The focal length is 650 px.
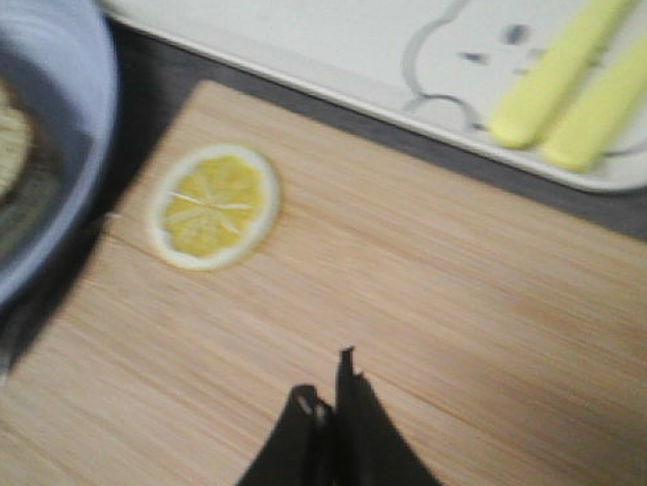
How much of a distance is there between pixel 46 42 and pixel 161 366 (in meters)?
0.199

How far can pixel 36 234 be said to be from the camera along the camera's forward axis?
320 mm

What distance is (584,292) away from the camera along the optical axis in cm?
23.5

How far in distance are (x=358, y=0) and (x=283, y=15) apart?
0.038 m

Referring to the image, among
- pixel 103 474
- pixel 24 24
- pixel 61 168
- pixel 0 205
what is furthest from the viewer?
pixel 24 24

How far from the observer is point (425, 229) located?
0.842 feet

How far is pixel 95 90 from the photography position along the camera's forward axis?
326 millimetres

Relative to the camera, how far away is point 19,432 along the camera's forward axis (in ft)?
0.885

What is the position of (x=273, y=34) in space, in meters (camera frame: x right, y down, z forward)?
(-0.024, -0.102, 0.321)

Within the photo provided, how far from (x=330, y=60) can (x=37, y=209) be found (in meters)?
0.154

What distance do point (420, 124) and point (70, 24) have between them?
0.190m

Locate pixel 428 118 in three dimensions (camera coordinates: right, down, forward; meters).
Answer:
(0.045, -0.053, 0.280)

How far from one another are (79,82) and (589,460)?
289 millimetres

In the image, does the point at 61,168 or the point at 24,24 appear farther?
the point at 24,24

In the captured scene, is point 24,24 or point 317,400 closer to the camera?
point 317,400

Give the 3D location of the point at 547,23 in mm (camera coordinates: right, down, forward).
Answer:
(98, -96, 288)

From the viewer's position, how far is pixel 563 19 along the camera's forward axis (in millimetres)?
287

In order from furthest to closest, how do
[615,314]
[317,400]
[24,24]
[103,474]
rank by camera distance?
[24,24], [103,474], [615,314], [317,400]

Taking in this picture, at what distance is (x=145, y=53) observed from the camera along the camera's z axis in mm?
341

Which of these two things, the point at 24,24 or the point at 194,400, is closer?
the point at 194,400

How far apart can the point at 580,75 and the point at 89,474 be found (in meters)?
0.255

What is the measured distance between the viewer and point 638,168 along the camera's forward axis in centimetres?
24.9

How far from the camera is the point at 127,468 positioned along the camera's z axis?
0.835 ft
